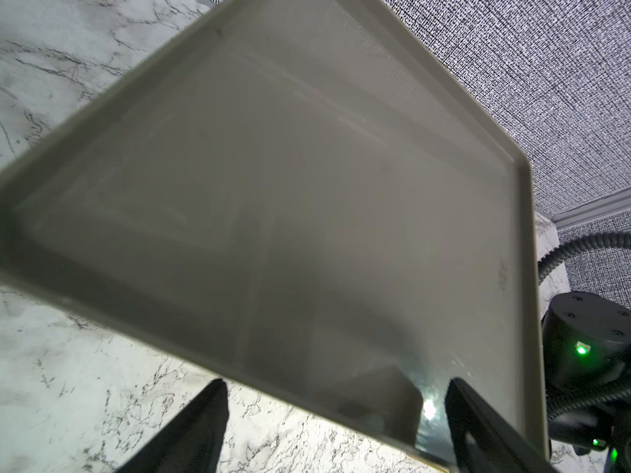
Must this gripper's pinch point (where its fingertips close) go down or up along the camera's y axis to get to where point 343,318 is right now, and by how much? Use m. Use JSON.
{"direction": "up", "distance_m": 0.021}

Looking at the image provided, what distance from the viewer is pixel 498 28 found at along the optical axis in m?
0.383

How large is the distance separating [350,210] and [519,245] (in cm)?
12.1

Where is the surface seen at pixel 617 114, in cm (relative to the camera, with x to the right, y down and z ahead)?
(56.4, -21.4, 46.0)

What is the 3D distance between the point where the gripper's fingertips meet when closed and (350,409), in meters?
0.010

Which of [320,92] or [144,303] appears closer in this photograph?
[144,303]

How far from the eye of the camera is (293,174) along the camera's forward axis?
0.108m

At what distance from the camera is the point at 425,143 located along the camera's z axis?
0.147 m

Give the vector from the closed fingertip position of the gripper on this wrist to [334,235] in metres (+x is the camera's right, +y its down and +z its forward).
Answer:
(0.003, -0.052, 0.014)

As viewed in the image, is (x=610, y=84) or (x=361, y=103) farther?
(x=610, y=84)

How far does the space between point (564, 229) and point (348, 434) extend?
818 millimetres

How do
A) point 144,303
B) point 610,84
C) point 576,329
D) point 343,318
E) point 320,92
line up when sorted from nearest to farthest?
point 144,303 < point 343,318 < point 320,92 < point 576,329 < point 610,84

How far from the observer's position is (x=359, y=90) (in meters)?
0.137

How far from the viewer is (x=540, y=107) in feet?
1.540

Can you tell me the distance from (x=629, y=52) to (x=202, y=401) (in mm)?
676

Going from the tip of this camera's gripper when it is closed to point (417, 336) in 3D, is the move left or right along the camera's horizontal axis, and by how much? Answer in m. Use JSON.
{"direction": "right", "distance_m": 0.039}

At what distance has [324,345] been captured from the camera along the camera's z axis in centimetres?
9.8

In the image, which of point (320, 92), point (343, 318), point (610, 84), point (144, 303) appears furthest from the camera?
point (610, 84)

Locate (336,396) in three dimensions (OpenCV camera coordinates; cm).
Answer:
(0.8, 5.4, 9.4)

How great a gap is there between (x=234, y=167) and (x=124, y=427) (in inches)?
9.04

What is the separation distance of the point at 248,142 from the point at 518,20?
49.7cm

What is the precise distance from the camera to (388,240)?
118mm

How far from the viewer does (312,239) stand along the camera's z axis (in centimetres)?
10.4

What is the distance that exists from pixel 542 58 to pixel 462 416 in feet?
1.851

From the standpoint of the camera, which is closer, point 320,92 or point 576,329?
point 320,92

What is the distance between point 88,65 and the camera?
0.909 ft

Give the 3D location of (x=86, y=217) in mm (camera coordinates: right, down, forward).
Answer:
(-64, -5, 78)
